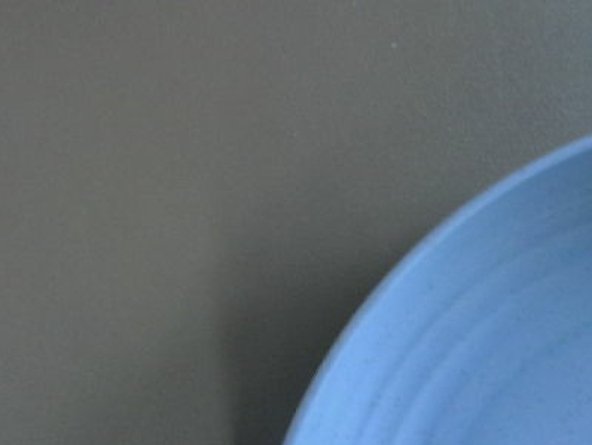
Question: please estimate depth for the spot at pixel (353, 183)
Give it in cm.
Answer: About 17.2 cm

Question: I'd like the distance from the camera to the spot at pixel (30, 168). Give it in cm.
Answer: About 16.4 cm

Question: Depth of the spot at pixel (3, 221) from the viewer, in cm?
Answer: About 16.4 cm

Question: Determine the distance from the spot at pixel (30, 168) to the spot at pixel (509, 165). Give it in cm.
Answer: About 11.8 cm

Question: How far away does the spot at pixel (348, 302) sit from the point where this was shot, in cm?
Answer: About 17.2 cm

